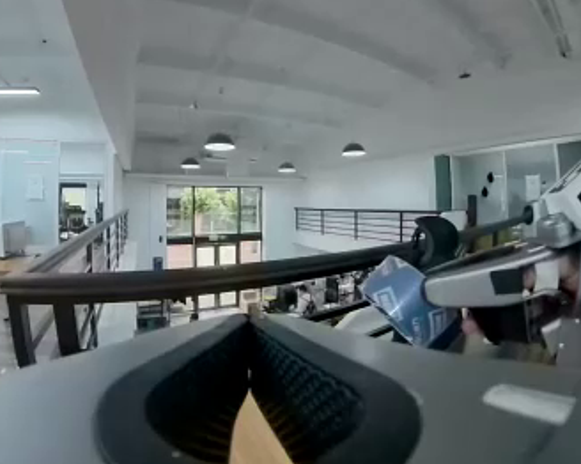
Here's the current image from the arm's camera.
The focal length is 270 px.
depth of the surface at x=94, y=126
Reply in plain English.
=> The camera is separated from the surface at x=94, y=126 by 413.2 centimetres.
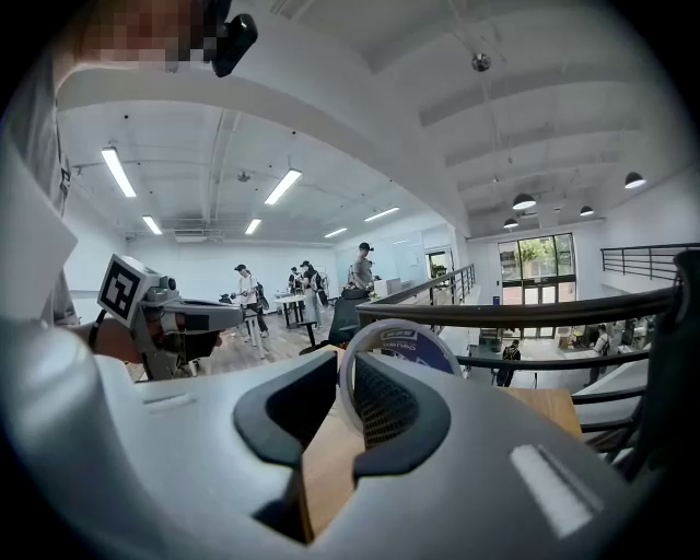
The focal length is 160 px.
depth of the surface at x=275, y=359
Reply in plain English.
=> The camera is separated from the surface at x=275, y=359 by 242.2 centimetres.
